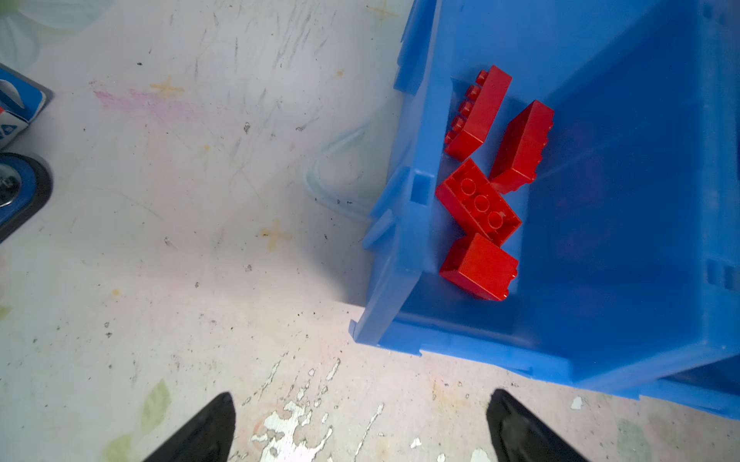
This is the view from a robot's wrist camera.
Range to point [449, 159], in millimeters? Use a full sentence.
From the viewpoint of this photo, point [449, 159] is 225 mm away.
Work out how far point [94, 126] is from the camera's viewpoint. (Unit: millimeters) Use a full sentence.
The distance from the camera to point [94, 126] comes out to 191 mm.
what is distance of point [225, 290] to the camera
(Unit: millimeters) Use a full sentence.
The estimated depth of point [225, 290] from the camera is 190 mm.
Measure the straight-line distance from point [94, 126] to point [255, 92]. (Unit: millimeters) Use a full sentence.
The segment joining point [94, 126] and point [255, 92] has a length of 117 mm.
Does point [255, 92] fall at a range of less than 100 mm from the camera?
no
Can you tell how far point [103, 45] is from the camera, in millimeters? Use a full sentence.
Seen from the camera, point [103, 45] lies at a depth of 200 mm.
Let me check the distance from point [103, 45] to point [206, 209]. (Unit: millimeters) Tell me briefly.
Going straight from point [103, 45] to point [206, 209] covers 145 mm.
